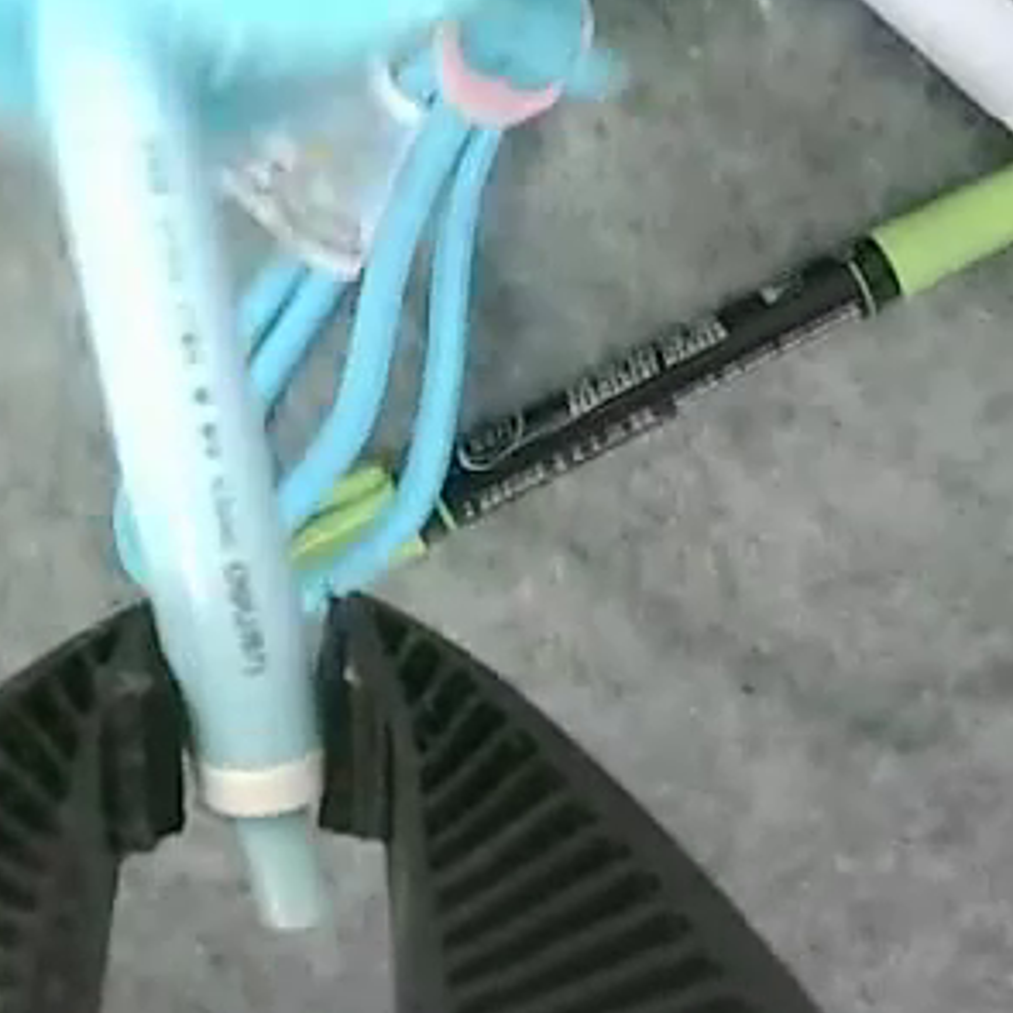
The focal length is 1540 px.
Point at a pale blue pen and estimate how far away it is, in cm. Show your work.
Pixel: (166, 341)
Endpoints: (118, 465), (262, 435)
Size in the image = sqrt((262 - 118)**2 + (465 - 435)**2) = 147 px
Real size ~ 1.2 cm
Distance from the camera = focal length * real size / size in the image = 1540 * 1.2 / 147 = 12.6 cm
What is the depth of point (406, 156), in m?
0.208
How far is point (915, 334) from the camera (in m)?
0.224
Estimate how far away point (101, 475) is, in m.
0.231
